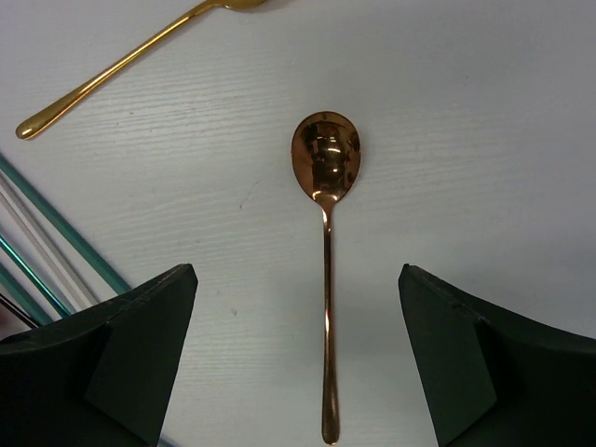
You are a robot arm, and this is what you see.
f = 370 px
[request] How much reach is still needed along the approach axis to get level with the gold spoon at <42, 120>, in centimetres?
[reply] 11.9
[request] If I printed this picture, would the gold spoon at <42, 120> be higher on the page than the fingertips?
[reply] yes
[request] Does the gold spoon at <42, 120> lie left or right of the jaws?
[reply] left
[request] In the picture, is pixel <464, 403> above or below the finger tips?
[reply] below
